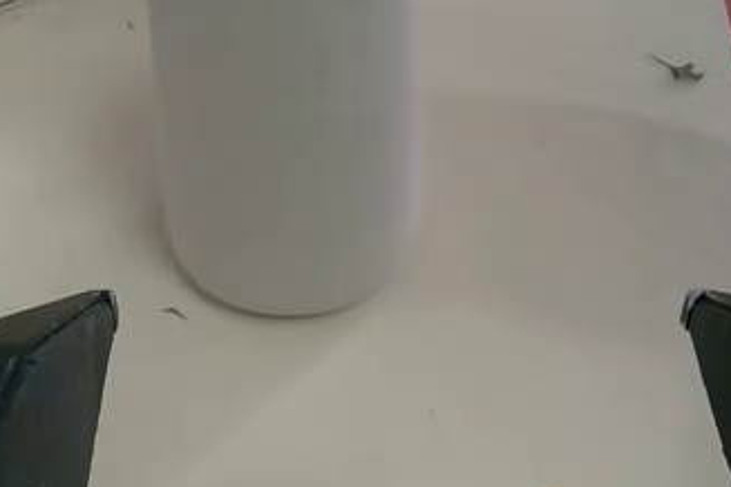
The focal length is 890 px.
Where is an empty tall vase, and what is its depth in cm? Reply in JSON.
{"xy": [273, 25], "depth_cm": 20.1}
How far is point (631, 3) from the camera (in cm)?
37.0
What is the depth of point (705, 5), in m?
0.37
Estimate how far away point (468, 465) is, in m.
0.24
